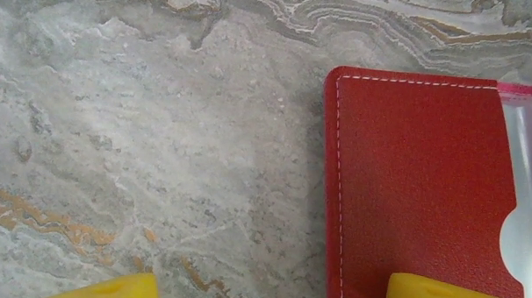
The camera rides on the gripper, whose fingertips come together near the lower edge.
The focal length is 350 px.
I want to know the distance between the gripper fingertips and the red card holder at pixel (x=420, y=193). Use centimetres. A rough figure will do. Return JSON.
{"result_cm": 5}

